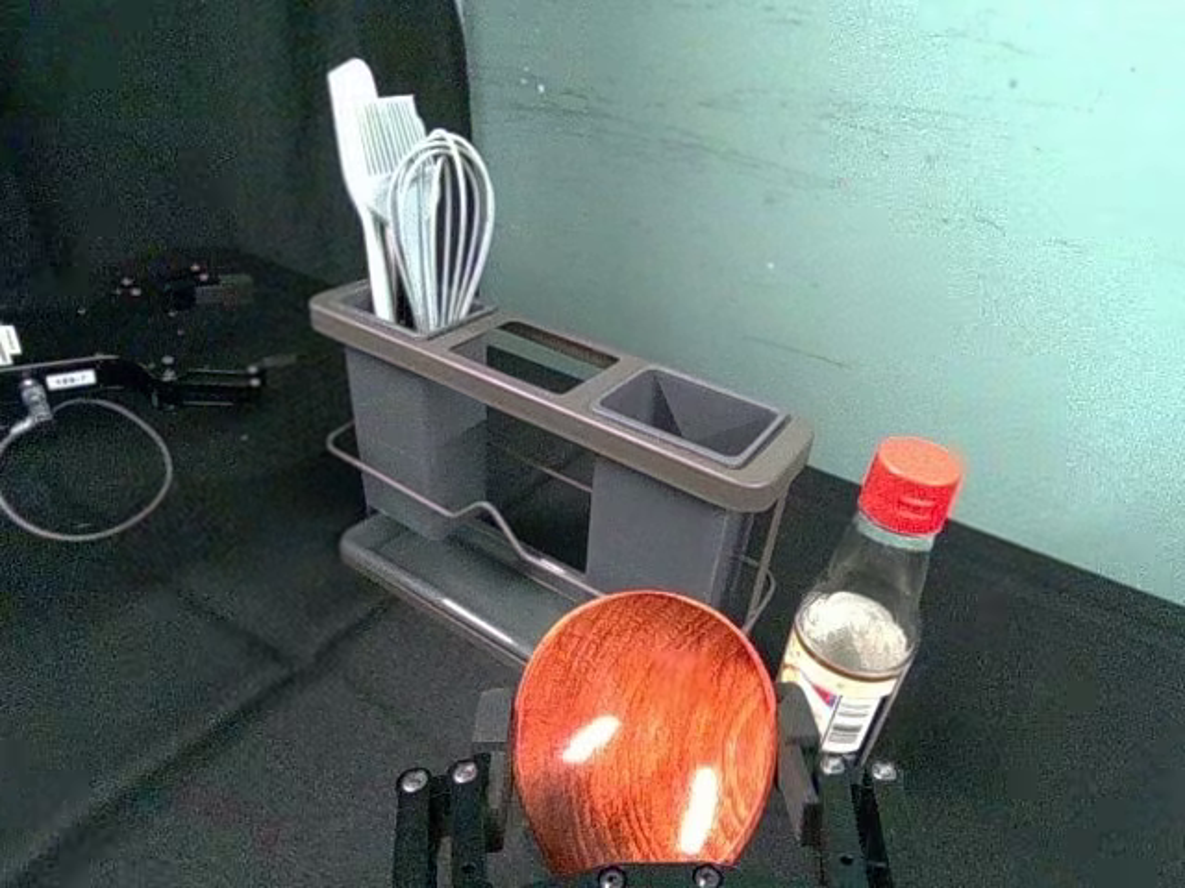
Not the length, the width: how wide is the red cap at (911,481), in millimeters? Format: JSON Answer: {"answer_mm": 30}
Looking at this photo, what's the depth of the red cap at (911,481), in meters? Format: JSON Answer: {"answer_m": 0.241}
